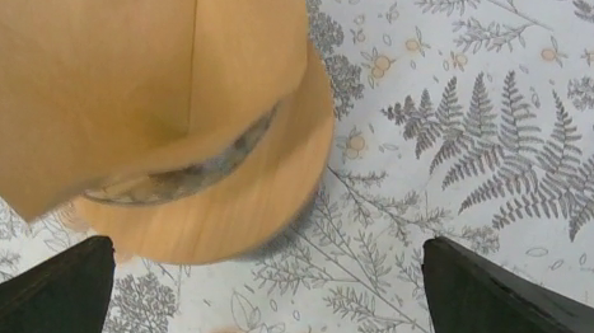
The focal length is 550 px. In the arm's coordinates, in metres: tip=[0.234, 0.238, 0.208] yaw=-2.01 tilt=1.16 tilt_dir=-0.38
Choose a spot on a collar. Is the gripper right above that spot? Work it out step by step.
Collar: pixel (260, 207)
Spot straight below the gripper: (319, 300)
Error right in the picture ≈ -0.013 m
Error up in the picture ≈ 0.026 m
Picture right, in the arm's axes = (cos(yaw), sin(yaw)) = (cos(-2.01), sin(-2.01)) = (-0.425, -0.905)
Picture up, in the arm's axes = (-sin(yaw), cos(yaw)) = (0.905, -0.425)
Move = error right * picture right + error up * picture up = -0.013 * (-0.425, -0.905) + 0.026 * (0.905, -0.425) = (0.029, 0.001) m
Goal = tip + move = (0.234, 0.238) + (0.029, 0.001) = (0.263, 0.239) m
Length of the move = sqrt(0.029^2 + 0.001^2) = 0.029 m
Lined up (within 0.02 m)? 0.029 >= 0.02, so no
